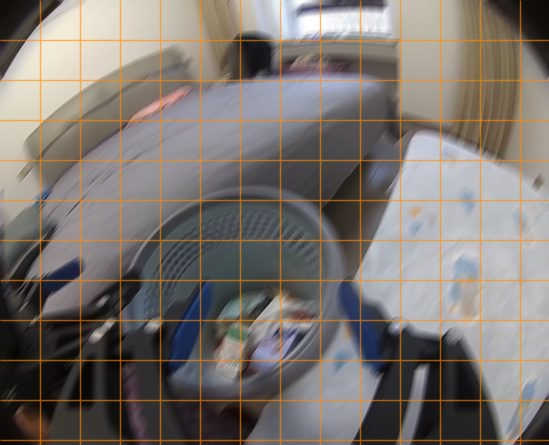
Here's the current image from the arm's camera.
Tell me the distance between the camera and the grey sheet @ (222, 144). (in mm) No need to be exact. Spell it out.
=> four hundred two millimetres
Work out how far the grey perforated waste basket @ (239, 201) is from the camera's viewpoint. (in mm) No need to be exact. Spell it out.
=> two hundred ninety-nine millimetres
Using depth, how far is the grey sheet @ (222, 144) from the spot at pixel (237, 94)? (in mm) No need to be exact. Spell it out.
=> six hundred eighty-three millimetres
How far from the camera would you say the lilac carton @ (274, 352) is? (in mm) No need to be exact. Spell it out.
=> two hundred eighty millimetres
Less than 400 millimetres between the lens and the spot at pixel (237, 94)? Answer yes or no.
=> no
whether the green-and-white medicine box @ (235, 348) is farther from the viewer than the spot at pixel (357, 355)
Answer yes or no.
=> yes
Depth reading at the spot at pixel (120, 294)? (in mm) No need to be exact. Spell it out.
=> one hundred six millimetres
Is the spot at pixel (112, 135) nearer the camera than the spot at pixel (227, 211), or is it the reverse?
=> the spot at pixel (227, 211)
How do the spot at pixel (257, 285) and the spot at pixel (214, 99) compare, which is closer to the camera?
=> the spot at pixel (257, 285)
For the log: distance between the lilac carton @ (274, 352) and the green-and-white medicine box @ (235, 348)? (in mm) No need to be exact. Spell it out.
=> sixty-two millimetres
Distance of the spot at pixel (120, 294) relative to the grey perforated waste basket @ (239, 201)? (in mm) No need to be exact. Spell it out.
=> two hundred seventeen millimetres
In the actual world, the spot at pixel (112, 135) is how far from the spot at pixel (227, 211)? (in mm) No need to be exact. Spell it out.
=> two thousand sixty-two millimetres
